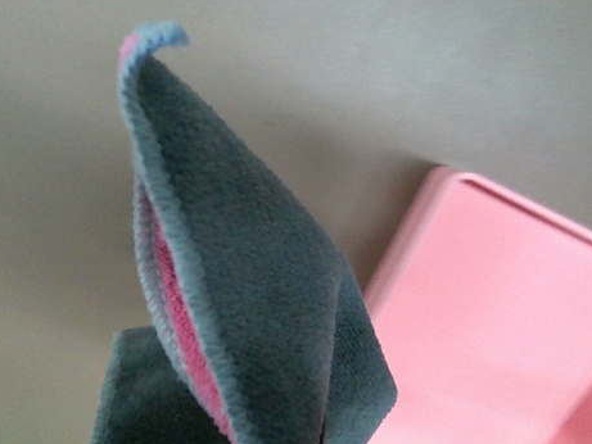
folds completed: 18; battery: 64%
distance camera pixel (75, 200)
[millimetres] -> 434
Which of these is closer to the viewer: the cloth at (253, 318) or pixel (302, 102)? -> cloth at (253, 318)
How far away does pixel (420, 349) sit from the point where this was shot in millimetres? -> 425
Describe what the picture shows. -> A folded grey-blue cloth with a pink underside and light blue stitched edges is in front of a plain greyish surface, next to a pink plastic object with a raised rim.
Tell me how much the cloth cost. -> Can't tell from the photo.
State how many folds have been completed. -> 18 folds have been completed.
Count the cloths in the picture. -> There is one cloth.
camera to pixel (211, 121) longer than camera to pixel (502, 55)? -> no
